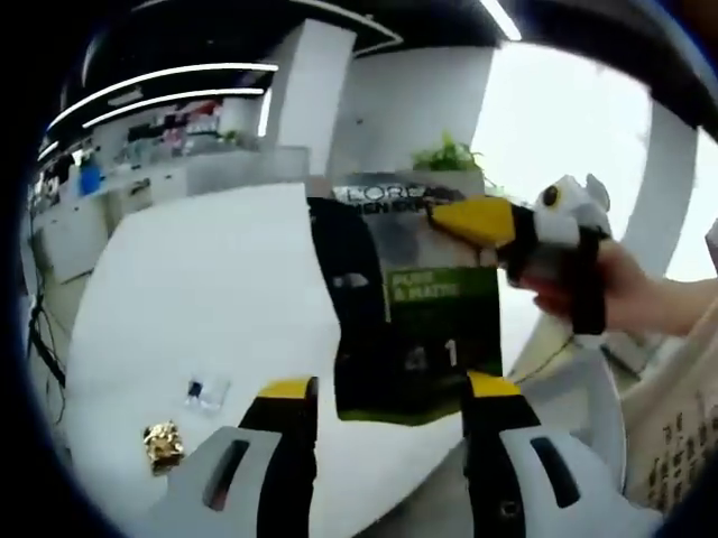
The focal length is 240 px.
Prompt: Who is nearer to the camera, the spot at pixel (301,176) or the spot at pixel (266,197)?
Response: The spot at pixel (266,197)

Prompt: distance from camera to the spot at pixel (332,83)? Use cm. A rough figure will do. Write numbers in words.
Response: Two hundred three centimetres

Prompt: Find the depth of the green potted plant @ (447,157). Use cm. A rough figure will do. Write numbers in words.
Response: Ninety-one centimetres

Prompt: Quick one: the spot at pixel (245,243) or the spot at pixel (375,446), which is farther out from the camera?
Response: The spot at pixel (245,243)

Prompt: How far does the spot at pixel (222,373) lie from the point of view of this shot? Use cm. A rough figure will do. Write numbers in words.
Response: Twenty-four centimetres

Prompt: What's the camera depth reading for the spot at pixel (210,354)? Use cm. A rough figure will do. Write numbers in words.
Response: Twenty-five centimetres

